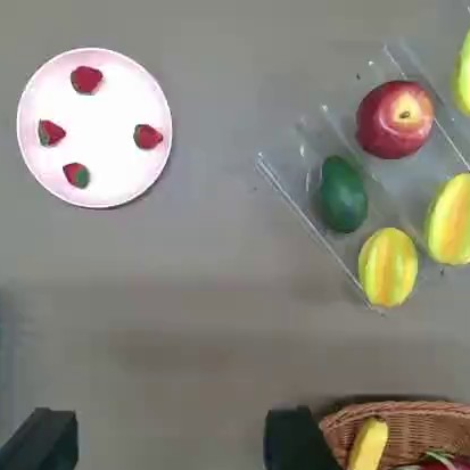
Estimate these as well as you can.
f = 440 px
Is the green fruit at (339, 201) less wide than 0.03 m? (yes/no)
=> no
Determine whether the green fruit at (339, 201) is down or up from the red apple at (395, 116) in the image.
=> down
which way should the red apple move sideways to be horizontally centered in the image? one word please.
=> left
